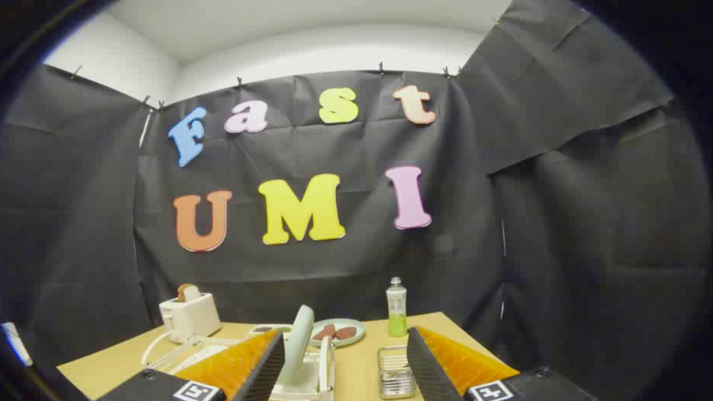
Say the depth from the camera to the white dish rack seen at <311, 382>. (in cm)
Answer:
Its depth is about 37.1 cm.
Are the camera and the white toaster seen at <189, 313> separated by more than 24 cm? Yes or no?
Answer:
Yes
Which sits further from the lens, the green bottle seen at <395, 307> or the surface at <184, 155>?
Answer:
The surface at <184, 155> is further away.
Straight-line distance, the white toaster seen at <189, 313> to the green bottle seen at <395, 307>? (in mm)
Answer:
Best guess: 677 mm.
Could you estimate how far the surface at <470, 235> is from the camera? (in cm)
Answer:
It's about 103.0 cm away.
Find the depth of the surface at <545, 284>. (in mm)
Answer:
About 671 mm from the camera.
